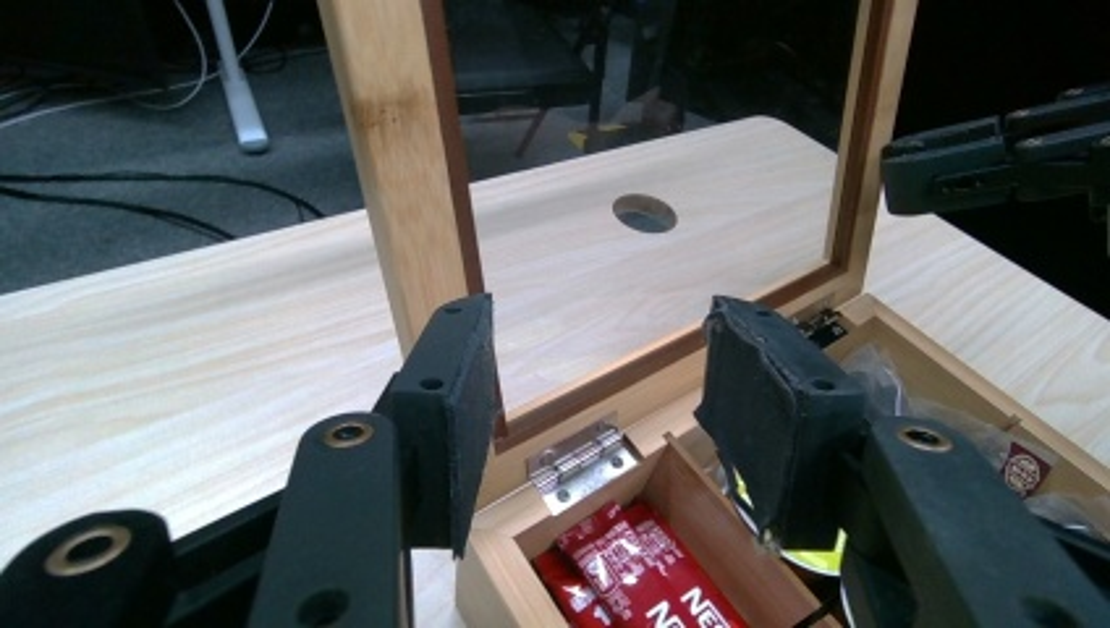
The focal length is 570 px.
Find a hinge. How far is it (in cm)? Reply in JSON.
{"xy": [590, 459], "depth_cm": 19.5}
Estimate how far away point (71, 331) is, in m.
0.287
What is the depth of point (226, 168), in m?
1.412
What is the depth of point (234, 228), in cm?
127.0
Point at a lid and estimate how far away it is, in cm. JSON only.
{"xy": [603, 239], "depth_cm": 18.6}
